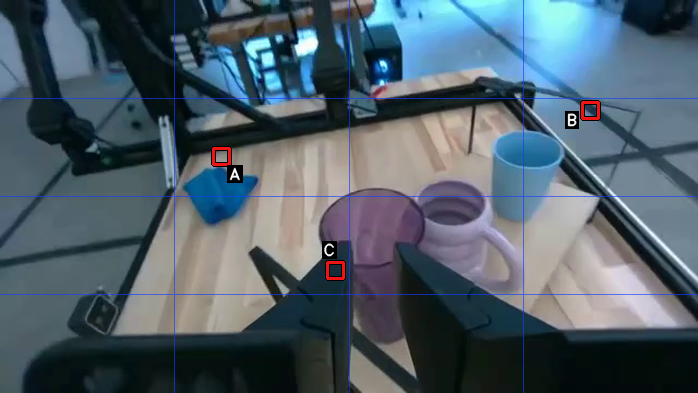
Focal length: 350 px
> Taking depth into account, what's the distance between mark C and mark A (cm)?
77 cm
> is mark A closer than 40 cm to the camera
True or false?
False
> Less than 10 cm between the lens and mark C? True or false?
True
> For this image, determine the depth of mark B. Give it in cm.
220 cm
